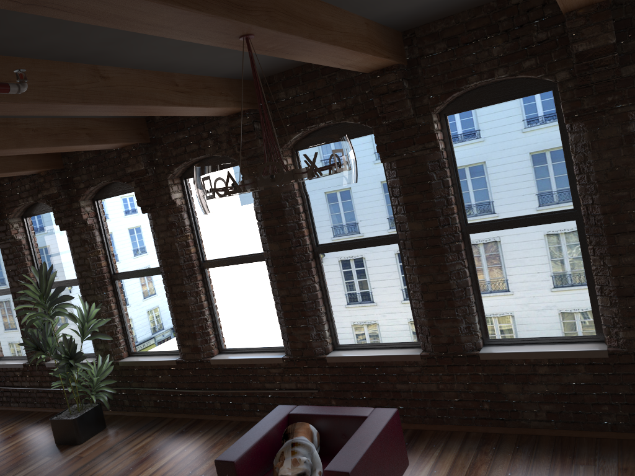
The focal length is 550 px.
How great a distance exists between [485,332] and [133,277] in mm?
4135

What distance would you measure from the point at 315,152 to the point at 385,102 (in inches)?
85.2

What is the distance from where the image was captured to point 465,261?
181 inches

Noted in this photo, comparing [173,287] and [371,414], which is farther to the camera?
[173,287]

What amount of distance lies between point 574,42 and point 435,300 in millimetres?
2252

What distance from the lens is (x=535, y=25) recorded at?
3950mm

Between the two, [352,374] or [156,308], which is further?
[156,308]

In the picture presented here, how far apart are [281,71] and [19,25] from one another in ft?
8.55

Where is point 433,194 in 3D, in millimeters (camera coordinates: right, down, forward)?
(961, -152, 4542)

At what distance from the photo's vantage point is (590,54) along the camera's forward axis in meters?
3.70

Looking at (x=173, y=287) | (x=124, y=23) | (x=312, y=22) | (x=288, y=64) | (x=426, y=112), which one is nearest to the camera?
(x=124, y=23)

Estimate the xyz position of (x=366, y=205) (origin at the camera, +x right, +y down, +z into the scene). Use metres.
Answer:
(0.45, -0.07, 5.06)

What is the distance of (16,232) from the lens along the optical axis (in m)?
7.36

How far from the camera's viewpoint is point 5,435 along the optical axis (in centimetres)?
698

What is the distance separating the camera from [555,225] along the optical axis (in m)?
4.29

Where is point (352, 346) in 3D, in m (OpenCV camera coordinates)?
(0.34, 1.29, 5.31)

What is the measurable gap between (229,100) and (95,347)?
13.1 feet

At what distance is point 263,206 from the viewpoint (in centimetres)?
537

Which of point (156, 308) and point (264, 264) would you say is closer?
point (264, 264)

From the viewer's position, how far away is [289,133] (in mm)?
5058

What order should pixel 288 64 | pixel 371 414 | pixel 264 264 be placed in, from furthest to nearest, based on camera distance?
pixel 264 264, pixel 288 64, pixel 371 414

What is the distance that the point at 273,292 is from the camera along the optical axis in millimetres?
5544

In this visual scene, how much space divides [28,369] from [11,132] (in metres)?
4.48
